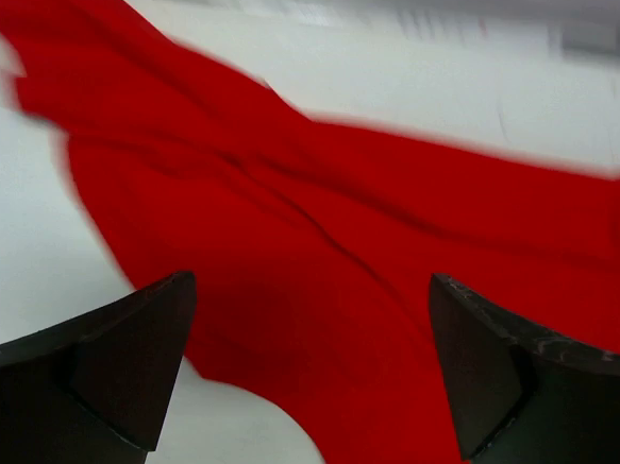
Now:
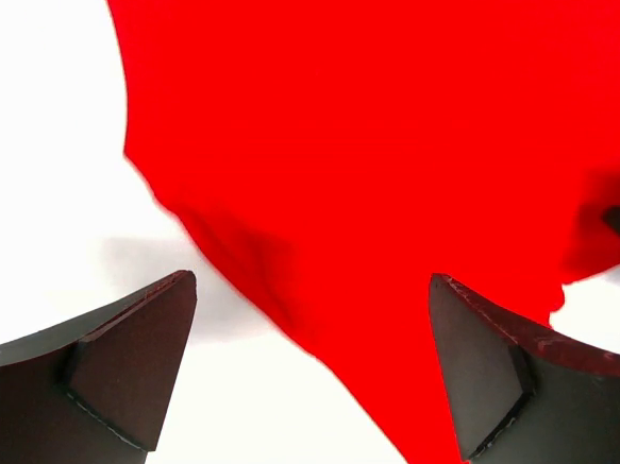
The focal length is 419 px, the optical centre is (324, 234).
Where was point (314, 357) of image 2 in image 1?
out of view
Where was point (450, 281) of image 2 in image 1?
on the gripper
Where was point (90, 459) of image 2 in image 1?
on the gripper
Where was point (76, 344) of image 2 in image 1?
on the gripper
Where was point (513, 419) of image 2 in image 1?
on the gripper
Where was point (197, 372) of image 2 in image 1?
out of view
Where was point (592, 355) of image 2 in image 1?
on the gripper
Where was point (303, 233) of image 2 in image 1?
out of view
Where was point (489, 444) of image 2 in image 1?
on the gripper
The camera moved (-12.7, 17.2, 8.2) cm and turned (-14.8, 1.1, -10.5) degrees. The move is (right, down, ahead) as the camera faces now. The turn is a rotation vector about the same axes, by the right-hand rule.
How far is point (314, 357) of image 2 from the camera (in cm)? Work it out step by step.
Match in image 1: out of view, so can't triangulate
Depth ~ 29.7 cm
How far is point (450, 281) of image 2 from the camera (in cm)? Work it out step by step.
Match in image 1: it moves with the camera, so can't triangulate
Depth ~ 13.0 cm
